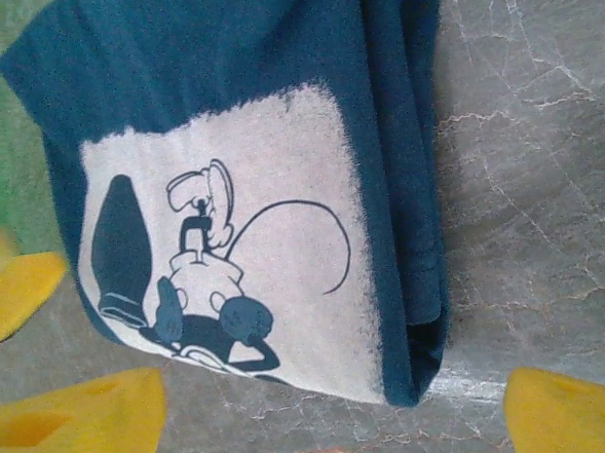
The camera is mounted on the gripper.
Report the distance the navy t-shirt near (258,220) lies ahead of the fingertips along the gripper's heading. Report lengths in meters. 0.064 meters
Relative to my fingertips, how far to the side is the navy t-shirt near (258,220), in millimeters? 27 millimeters to the left
